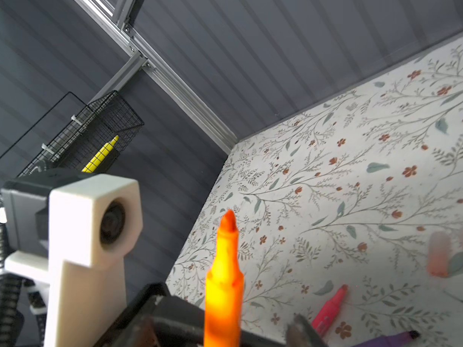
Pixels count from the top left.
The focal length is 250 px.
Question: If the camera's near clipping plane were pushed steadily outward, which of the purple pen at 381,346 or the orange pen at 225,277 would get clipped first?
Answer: the orange pen

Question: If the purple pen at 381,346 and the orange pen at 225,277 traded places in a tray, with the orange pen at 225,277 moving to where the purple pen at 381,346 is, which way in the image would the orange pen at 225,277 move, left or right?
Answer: right

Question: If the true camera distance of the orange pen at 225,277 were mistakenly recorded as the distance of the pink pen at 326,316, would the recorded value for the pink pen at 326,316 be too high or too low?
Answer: too low

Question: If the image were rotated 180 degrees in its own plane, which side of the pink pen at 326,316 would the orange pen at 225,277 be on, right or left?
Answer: right

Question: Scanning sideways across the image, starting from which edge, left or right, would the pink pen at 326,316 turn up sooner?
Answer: right

